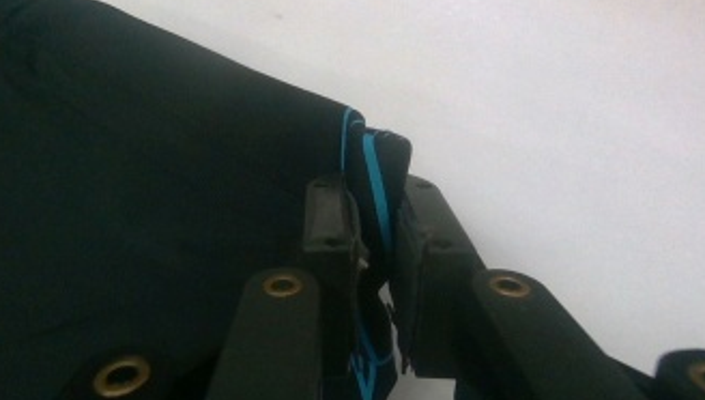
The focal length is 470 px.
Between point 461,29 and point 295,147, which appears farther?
point 461,29

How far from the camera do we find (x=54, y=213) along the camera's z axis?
0.136m

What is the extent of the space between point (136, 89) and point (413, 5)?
0.404 ft

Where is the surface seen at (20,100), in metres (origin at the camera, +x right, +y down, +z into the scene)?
(-0.122, -0.037, 0.161)

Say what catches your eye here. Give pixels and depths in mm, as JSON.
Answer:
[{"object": "shorts", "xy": [84, 147], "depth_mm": 154}]

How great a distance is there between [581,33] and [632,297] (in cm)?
12.1

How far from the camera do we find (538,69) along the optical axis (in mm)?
195

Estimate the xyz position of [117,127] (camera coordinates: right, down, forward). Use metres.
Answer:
(-0.083, -0.025, 0.158)

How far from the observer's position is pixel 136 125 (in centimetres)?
15.8

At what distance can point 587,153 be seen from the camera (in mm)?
176

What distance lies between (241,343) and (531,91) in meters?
0.167

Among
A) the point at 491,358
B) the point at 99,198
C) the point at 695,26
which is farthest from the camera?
the point at 695,26

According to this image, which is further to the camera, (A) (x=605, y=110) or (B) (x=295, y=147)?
(A) (x=605, y=110)

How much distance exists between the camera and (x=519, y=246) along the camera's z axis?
15.3 centimetres

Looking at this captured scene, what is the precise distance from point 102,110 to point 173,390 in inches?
5.36

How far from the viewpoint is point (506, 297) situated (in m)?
0.068

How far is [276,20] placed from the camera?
0.193 metres

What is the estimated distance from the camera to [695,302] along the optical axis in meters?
0.151
